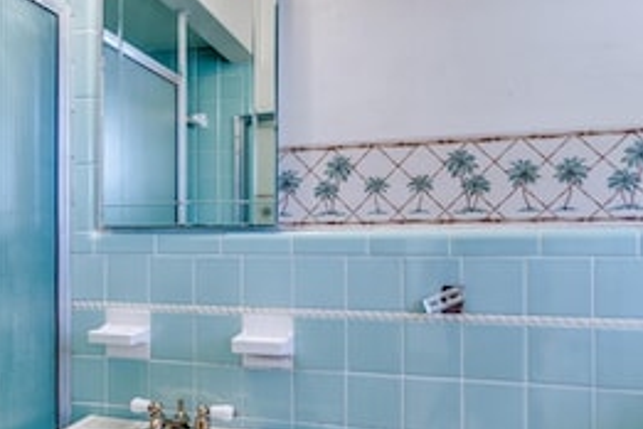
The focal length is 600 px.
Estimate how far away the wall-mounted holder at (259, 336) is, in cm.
125.1
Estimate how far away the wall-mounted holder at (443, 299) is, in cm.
114.8
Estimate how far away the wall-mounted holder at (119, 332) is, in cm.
135.5
